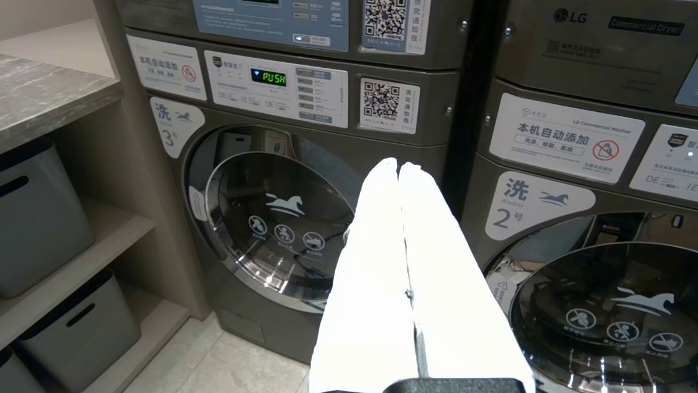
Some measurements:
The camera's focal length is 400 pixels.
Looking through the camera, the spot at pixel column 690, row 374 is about 29.8 inches away.
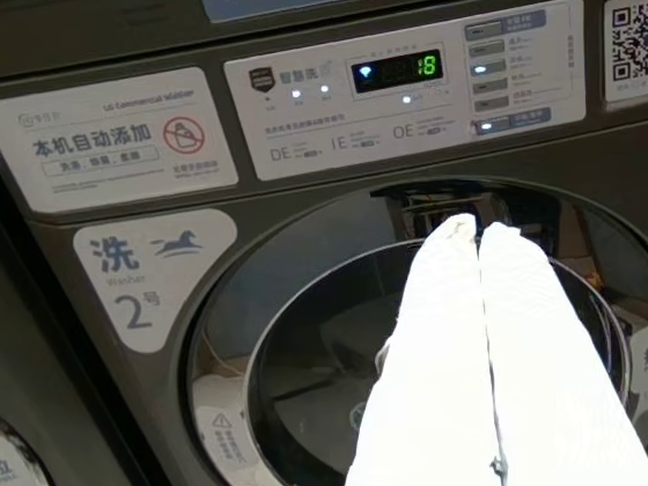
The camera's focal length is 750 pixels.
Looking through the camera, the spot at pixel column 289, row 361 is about 31.2 inches away.
